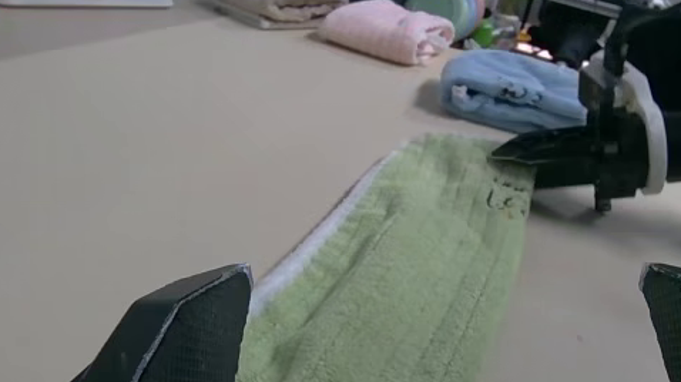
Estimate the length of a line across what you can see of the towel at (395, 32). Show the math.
Real span ≈ 15.3 cm
Edge pixels: (334, 12), (446, 49)
Span in pixels = √((446 − 334)² + (49 − 12)²) = 118 px
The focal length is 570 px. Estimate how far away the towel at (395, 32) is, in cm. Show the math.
Distance = focal length × real span ÷ span in pixels = 570 × 15.3 ÷ 118 = 73.9 cm
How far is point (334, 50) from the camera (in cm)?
67.9
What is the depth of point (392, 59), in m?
0.684
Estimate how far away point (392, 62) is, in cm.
68.9
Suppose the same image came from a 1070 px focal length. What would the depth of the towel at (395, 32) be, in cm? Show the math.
Distance = focal length × real span ÷ span in pixels = 1070 × 15.3 ÷ 118 = 138.7 cm
